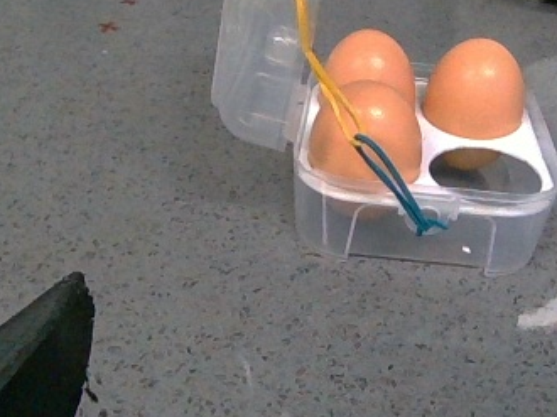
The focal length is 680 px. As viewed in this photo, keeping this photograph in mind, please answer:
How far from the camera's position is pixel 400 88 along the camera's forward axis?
265mm

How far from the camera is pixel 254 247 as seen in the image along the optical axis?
0.26 metres

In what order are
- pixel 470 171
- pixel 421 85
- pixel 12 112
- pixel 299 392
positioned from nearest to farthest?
pixel 299 392, pixel 470 171, pixel 421 85, pixel 12 112

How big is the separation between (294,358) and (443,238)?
7.0 centimetres

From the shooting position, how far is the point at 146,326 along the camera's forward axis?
0.741 ft

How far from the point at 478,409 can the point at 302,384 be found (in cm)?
5.3

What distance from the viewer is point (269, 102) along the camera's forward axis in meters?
0.23

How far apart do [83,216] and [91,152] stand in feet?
0.16

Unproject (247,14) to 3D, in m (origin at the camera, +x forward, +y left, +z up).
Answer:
(0.212, 0.010, 0.062)

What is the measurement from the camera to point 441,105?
27.1 cm

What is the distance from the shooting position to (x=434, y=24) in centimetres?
45.0

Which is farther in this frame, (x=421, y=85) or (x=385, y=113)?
(x=421, y=85)

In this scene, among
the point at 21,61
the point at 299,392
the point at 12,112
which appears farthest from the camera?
the point at 21,61

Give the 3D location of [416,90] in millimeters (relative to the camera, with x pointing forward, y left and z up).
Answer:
(290, -60, 52)

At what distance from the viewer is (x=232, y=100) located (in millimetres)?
230

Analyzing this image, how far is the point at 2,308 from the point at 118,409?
0.06 m

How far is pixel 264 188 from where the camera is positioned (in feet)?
0.95

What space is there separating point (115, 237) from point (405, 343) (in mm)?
115

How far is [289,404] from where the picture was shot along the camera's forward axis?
0.20 metres

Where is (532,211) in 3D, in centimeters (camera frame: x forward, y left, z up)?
(23.1, -8.8, -0.1)

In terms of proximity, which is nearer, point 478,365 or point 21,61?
point 478,365

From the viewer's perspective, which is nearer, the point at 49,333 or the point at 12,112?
the point at 49,333

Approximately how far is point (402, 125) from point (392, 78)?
0.123 feet
